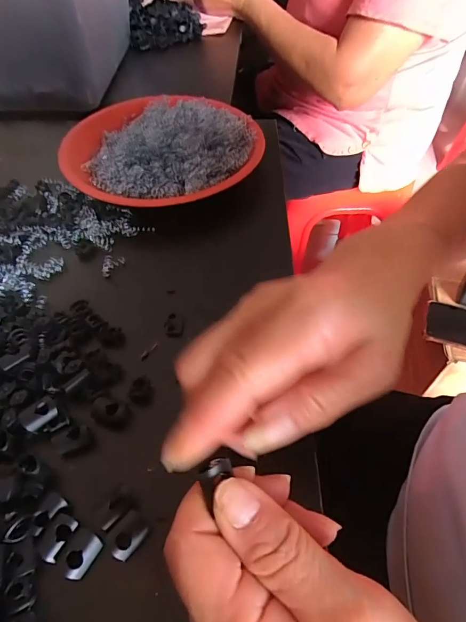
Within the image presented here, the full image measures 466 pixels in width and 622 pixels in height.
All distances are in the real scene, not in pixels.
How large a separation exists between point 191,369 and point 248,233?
221 mm

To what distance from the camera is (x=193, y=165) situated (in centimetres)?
34.0

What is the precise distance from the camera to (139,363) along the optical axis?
266 mm

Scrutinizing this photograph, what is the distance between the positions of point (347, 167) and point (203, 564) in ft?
2.583

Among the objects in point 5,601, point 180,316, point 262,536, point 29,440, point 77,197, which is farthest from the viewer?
point 77,197

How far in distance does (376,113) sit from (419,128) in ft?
0.372

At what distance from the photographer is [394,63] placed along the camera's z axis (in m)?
0.609

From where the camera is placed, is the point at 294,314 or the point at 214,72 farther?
the point at 214,72

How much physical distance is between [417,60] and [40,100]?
23.97 inches

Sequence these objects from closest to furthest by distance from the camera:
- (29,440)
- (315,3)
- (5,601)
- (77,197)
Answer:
(5,601), (29,440), (77,197), (315,3)

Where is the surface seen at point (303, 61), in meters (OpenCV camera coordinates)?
(0.114, -0.403, 0.632)

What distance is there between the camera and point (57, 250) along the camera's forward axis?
33.0 cm

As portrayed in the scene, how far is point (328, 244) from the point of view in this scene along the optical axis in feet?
4.652

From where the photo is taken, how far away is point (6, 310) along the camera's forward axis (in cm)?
28.1

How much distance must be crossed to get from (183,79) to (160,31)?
7.9 centimetres

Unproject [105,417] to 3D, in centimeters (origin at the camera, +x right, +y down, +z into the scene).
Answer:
(-7.7, 6.4, 23.6)

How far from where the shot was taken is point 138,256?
0.330 meters

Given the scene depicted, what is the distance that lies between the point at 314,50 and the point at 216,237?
46.4 cm

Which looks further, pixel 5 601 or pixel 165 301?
pixel 165 301

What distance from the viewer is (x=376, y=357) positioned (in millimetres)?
165

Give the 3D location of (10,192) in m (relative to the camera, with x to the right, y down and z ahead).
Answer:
(-0.215, -0.114, 0.377)

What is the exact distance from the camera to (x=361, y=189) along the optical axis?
2.722ft

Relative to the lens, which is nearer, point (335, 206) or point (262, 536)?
point (262, 536)
